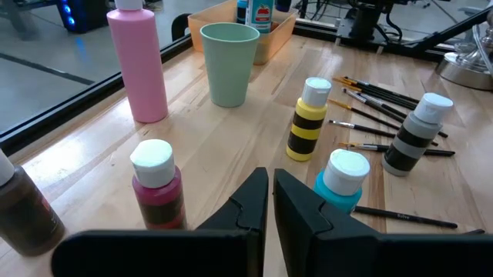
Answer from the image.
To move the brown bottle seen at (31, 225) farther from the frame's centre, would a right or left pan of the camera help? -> right
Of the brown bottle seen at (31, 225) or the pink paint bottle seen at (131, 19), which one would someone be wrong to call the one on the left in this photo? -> the pink paint bottle
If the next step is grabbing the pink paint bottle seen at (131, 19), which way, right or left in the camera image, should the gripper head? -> left
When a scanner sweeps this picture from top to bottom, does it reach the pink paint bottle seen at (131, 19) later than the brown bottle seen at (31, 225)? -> no
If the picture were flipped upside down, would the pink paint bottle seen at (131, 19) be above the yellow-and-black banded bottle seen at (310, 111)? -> no
